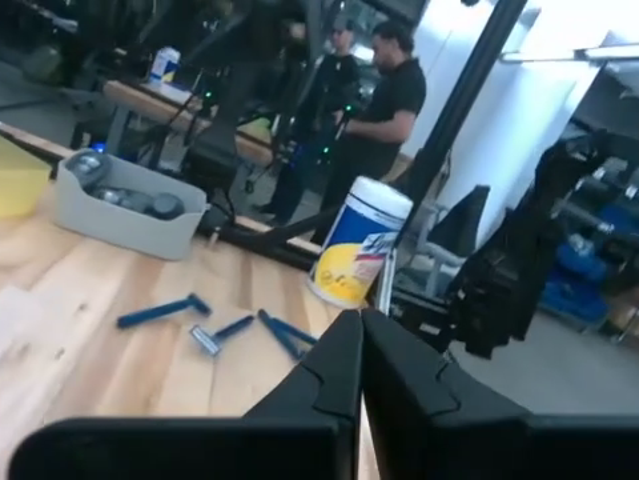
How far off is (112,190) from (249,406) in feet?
1.406

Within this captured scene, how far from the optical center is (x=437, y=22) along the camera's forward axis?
4301 millimetres

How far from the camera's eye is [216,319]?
0.543 meters

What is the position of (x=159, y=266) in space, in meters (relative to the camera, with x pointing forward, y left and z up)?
(0.608, 0.226, -0.037)

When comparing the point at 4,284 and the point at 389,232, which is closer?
the point at 4,284

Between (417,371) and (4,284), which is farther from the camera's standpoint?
(4,284)

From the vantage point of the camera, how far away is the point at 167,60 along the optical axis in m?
2.655

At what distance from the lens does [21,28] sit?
406.1 cm

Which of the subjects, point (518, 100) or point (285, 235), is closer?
point (285, 235)

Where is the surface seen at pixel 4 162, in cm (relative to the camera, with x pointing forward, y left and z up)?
(61.0, 44.6, 11.0)

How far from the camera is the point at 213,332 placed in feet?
1.678

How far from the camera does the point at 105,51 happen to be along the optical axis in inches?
163.01

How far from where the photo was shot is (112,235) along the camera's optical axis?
60.7 cm

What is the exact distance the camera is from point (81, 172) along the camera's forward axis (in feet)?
1.993

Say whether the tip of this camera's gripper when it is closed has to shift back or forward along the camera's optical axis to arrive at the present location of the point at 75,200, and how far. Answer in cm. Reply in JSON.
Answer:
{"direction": "forward", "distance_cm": 46.7}

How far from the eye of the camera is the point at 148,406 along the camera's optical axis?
1.219 feet

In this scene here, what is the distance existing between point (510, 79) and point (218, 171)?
4.245 metres

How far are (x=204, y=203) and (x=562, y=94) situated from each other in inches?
168.92

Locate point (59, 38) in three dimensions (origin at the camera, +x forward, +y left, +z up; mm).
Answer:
(4093, 2474, 1916)

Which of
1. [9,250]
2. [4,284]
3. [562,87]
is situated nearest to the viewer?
[4,284]

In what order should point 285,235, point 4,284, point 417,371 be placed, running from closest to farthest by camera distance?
point 417,371, point 4,284, point 285,235

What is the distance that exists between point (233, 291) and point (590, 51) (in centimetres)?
421.4

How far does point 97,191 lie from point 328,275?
385mm

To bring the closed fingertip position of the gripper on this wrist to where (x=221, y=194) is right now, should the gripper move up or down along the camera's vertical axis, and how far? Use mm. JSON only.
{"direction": "up", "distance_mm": 104}

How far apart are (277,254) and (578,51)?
159.55 inches

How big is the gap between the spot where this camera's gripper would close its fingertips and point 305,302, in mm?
605

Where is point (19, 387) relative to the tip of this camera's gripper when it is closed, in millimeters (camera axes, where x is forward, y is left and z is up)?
(227, 247, -96)
